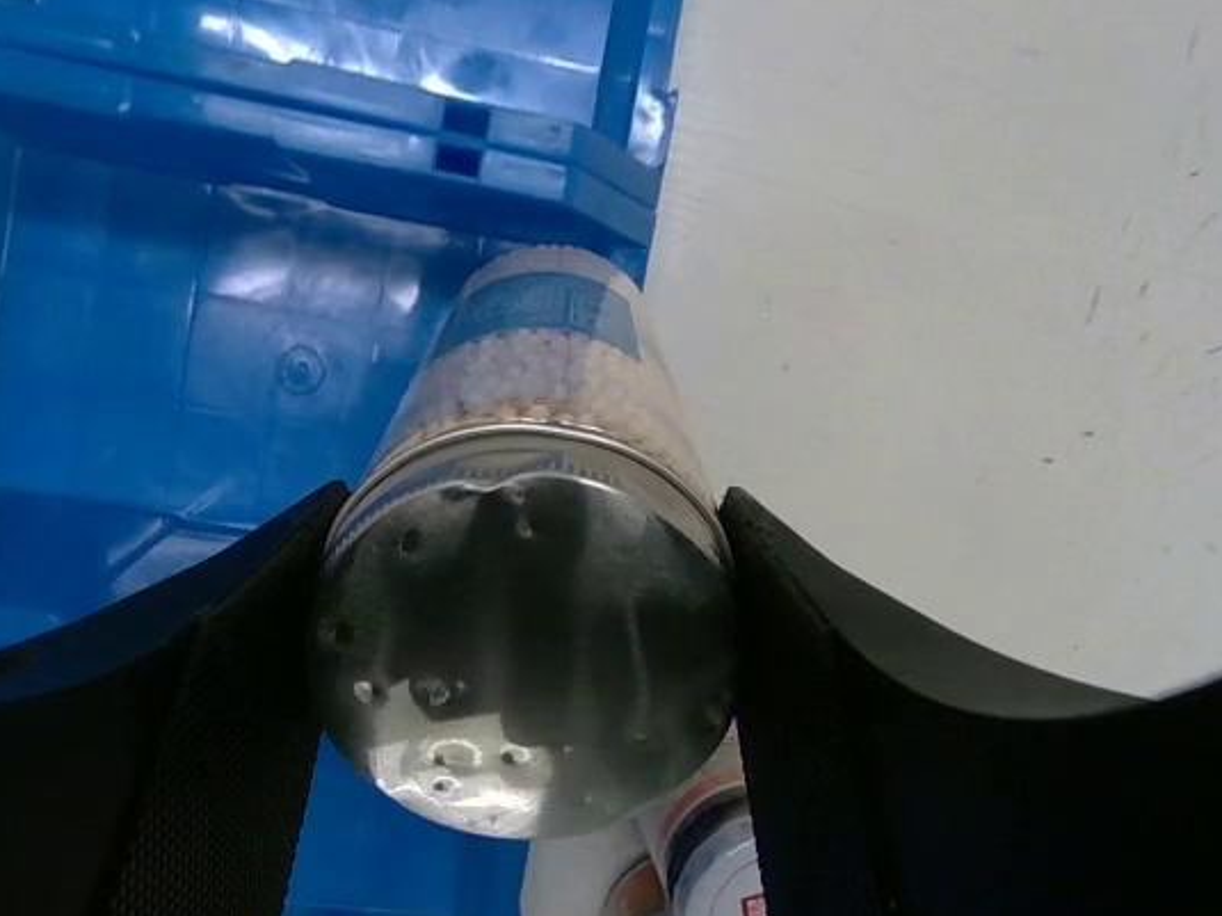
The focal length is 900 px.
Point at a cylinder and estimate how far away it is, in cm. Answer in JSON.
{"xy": [524, 645], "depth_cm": 11.0}
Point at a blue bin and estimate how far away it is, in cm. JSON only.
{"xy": [199, 115], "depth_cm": 22.6}
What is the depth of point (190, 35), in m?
0.322
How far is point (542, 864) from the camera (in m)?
0.375
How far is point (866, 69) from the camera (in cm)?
36.0
